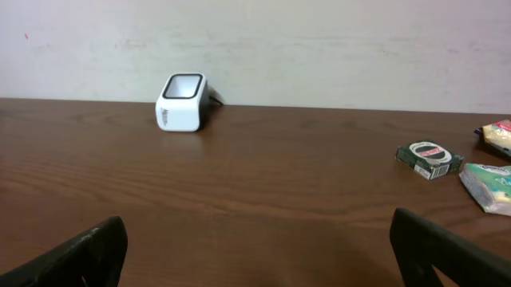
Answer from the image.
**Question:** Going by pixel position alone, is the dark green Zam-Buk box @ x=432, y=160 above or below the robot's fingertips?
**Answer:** above

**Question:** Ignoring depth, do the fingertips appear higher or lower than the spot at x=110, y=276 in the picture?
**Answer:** higher

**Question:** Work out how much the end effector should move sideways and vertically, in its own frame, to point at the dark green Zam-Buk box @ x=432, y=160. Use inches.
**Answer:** right by 10.3 in; down by 4.4 in

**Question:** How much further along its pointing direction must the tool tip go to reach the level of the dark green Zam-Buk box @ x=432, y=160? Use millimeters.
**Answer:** around 264 mm

